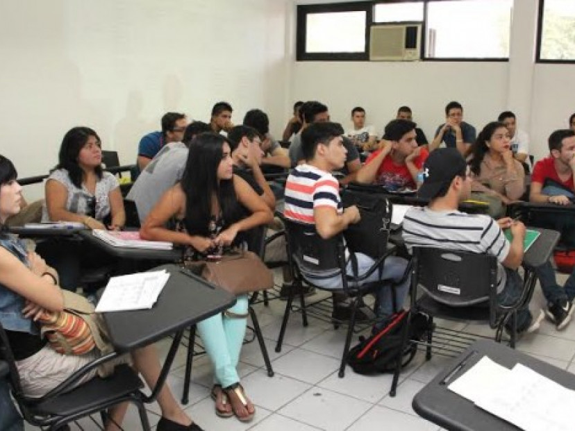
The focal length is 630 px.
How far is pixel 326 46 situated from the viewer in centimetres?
821

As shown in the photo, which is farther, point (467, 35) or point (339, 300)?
point (467, 35)

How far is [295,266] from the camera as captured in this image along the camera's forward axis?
3.41 m

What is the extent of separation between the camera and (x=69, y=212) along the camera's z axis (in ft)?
11.2

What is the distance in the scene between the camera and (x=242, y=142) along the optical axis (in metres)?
3.84

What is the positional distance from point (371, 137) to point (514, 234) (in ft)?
15.1

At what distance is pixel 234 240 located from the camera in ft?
10.2

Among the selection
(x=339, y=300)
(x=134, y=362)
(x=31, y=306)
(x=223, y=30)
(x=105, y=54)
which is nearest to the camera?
(x=31, y=306)

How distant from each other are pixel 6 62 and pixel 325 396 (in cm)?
383

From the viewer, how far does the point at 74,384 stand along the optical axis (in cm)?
198

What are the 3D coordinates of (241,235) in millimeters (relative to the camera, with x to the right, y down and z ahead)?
(-233, 101, 3187)

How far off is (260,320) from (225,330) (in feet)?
3.13

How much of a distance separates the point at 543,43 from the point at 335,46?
2560 mm

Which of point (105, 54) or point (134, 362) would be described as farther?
point (105, 54)

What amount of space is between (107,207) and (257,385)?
133cm

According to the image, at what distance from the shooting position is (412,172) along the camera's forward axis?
14.3 ft

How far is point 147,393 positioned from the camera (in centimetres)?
262

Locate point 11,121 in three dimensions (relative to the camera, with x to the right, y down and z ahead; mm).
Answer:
(-2250, -764, 5138)

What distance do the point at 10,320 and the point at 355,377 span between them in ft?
5.85

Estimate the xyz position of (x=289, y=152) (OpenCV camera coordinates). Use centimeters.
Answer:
(1, -50, 501)

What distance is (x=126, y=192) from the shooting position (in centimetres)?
419

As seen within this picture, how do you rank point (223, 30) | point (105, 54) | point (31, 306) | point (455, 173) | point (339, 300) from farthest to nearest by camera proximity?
point (223, 30) > point (105, 54) > point (339, 300) > point (455, 173) > point (31, 306)

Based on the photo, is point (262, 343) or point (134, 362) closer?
point (134, 362)
